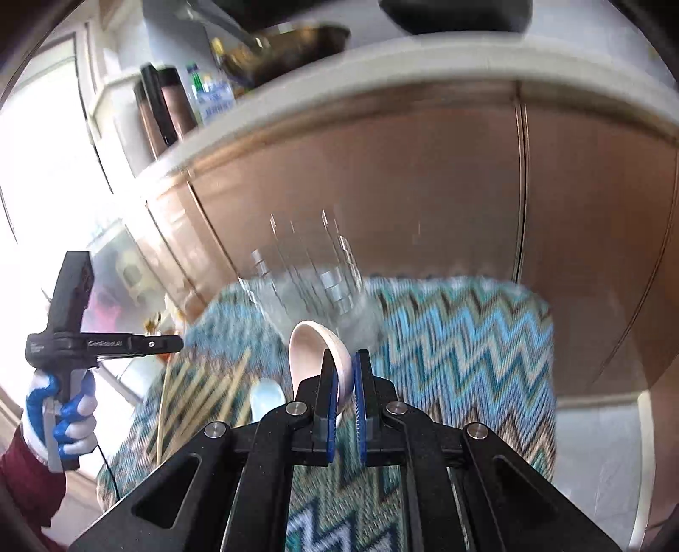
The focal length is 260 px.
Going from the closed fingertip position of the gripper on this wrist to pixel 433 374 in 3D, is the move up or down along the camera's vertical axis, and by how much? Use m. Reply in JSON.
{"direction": "down", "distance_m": 0.060}

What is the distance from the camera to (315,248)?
0.458 m

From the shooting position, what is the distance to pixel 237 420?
11.74 inches

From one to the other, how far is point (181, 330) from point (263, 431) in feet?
3.784

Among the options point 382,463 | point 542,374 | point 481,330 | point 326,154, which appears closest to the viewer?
point 382,463

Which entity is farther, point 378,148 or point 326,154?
point 326,154

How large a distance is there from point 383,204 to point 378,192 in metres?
0.019

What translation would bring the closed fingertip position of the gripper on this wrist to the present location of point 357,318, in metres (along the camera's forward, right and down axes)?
(0.167, 0.012, -0.004)

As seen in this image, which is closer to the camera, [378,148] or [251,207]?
[378,148]

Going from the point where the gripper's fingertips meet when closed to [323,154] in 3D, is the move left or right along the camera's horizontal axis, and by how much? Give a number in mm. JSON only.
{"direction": "left", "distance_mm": 33}

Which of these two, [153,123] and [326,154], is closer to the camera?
[326,154]

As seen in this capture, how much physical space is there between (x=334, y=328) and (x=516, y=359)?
0.216 m

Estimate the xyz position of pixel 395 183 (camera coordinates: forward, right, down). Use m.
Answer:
(0.325, 0.066, -0.141)

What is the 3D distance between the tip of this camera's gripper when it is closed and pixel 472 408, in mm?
186

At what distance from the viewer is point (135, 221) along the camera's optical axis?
631mm

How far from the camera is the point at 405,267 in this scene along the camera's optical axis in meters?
0.418

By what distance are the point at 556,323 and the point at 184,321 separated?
126.8cm

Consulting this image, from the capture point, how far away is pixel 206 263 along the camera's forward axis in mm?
624

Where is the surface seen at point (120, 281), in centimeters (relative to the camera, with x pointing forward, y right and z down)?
(86.0, -102.2, -3.4)

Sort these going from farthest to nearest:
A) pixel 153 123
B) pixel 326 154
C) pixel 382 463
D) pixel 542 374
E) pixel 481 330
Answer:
pixel 153 123, pixel 326 154, pixel 481 330, pixel 542 374, pixel 382 463

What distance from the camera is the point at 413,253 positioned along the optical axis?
1.288 feet

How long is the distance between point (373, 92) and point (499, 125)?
0.154 metres

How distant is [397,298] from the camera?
0.388 m

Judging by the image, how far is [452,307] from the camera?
33.3cm

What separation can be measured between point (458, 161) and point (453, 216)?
8.0 centimetres

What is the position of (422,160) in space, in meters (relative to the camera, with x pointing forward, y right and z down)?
(0.290, 0.096, -0.161)

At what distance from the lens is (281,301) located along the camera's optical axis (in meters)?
0.317
